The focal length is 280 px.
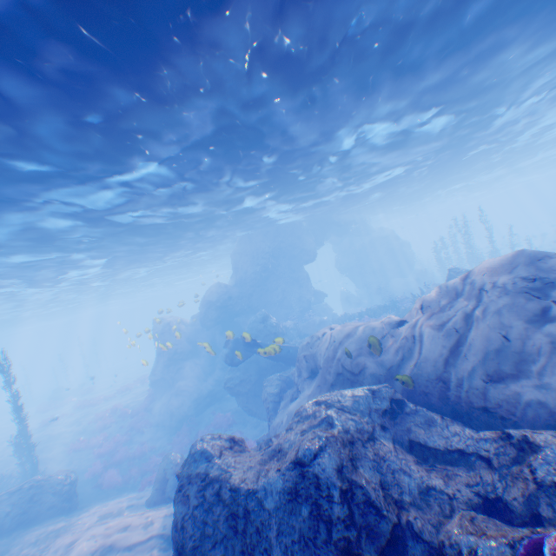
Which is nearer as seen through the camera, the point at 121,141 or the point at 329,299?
the point at 121,141

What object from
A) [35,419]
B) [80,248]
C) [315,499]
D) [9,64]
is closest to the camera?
[315,499]

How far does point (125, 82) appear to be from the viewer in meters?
7.07

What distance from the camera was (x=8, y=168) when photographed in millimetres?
8891

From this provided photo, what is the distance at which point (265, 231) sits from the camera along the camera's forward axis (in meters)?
28.9

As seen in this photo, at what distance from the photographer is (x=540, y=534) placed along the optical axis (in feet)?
10.4

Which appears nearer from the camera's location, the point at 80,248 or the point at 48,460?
the point at 80,248

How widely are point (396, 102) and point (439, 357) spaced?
35.2 ft

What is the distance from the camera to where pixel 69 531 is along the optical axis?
34.2 feet

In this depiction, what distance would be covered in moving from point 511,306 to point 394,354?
327cm

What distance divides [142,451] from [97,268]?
51.5ft

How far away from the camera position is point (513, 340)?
580cm

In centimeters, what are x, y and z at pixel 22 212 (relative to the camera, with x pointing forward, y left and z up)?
(1179, 1085, 278)

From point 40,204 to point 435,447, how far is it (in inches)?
621

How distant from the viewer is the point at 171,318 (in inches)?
1035

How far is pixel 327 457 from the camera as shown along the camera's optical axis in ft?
15.4

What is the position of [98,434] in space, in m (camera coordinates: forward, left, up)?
(22.14, 14.29, -12.49)

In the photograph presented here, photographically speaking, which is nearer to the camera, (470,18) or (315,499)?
(315,499)

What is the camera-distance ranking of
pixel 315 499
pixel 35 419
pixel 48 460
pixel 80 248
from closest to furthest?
1. pixel 315 499
2. pixel 80 248
3. pixel 48 460
4. pixel 35 419

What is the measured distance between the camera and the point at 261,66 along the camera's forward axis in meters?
7.86

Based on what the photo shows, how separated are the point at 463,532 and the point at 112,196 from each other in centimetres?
1522

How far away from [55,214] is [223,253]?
943 inches

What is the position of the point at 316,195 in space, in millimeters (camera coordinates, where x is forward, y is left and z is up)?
(22609, -3144, 6677)
